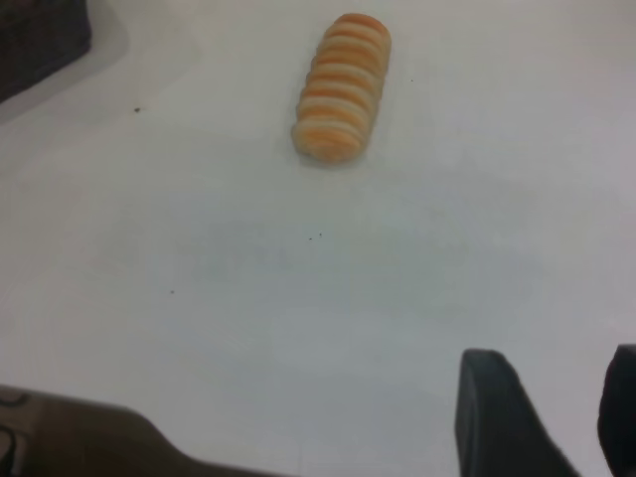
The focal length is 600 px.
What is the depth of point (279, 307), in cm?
44.5
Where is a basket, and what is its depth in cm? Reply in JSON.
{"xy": [35, 41], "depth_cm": 49.2}
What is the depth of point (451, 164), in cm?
50.3
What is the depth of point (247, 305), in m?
0.445
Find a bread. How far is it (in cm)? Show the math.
Pixel: (340, 88)
Opposite edges: (306, 78), (380, 99)
Apparent span = √((380 − 306)² + (99 − 78)²) = 77 px
Actual span ≈ 6.4 cm
Distance = focal length × actual span ÷ apparent span = 600 × 6.4 ÷ 77 = 49.9 cm
